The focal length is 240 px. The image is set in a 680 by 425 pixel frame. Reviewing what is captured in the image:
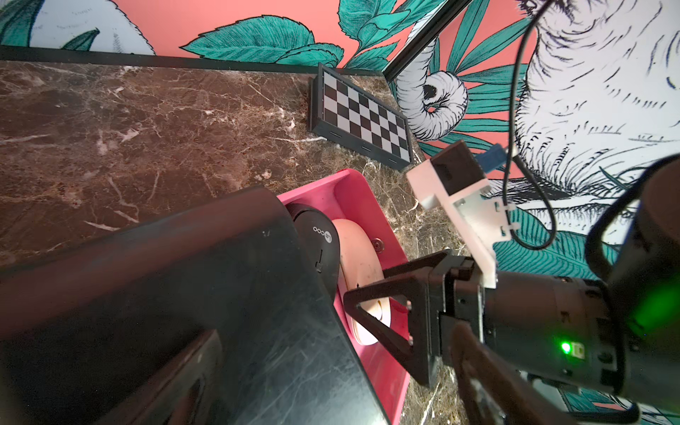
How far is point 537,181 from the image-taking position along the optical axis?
0.561 metres

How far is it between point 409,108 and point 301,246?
70.5cm

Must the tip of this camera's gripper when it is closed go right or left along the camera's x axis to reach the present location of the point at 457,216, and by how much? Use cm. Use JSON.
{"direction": "right", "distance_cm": 7.3}

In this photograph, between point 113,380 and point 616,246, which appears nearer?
point 113,380

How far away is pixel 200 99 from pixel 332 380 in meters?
0.357

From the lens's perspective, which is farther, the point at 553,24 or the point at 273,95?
the point at 553,24

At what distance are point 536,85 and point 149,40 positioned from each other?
715 millimetres

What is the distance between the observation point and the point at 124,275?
91mm

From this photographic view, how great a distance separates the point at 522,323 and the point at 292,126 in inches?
15.03

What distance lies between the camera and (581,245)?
0.541 metres

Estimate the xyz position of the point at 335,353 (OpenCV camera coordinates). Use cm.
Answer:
(0.1, 7.5, 12.9)

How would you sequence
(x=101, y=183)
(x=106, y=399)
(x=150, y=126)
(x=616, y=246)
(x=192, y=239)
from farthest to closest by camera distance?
(x=616, y=246) > (x=150, y=126) > (x=101, y=183) > (x=192, y=239) > (x=106, y=399)

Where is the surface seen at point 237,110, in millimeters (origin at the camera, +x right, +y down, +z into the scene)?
(-145, -136, 360)

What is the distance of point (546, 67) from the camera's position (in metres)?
0.495

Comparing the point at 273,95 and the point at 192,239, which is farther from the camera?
the point at 273,95

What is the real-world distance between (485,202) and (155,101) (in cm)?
37.0

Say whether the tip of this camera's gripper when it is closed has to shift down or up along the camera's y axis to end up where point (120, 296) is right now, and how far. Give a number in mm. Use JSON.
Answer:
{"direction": "up", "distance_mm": 19}

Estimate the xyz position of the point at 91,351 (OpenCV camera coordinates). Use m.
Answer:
(-0.082, 0.046, 0.080)

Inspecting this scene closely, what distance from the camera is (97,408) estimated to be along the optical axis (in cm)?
7.7

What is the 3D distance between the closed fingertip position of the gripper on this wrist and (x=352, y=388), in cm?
5.5

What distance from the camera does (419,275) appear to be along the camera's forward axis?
0.147 metres

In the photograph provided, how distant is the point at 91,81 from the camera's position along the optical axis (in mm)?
265

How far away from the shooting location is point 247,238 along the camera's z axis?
0.121 meters

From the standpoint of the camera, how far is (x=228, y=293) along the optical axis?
107mm

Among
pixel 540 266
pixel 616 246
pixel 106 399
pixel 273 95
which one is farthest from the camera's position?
pixel 540 266

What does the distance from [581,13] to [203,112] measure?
686mm

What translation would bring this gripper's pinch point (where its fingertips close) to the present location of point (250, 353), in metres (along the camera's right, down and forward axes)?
(-0.037, 0.011, 0.010)
